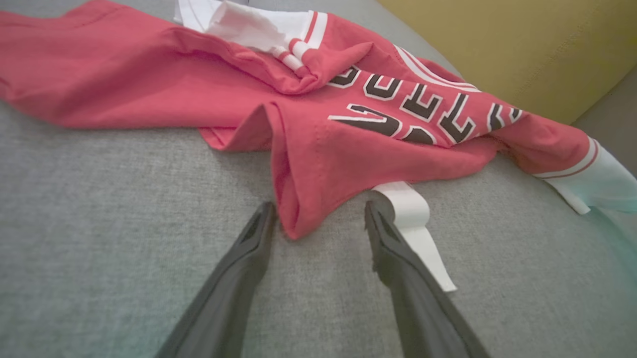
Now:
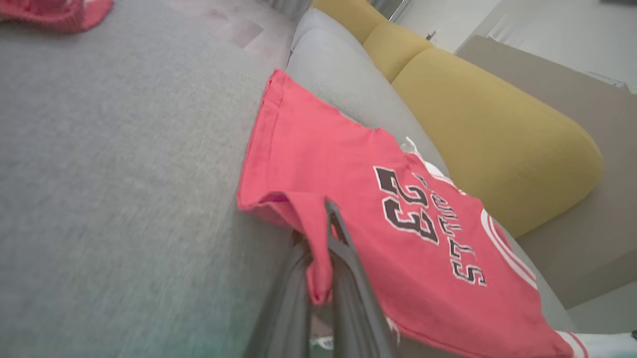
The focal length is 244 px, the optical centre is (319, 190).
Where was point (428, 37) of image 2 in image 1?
out of view
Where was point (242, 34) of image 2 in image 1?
out of view
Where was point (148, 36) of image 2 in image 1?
out of view
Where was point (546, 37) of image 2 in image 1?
out of view
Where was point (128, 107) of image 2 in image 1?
out of view
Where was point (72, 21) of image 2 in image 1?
out of view
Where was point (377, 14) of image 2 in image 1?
out of view
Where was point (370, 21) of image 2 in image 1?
out of view
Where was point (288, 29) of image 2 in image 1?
out of view
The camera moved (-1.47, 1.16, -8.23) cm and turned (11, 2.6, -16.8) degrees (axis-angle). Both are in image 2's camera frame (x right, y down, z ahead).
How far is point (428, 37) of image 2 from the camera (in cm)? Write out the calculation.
In image 1: out of view, so can't triangulate
Depth by eye ~ 207.6 cm
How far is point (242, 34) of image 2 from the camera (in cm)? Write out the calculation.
In image 1: out of view, so can't triangulate
Depth by eye ~ 159.7 cm
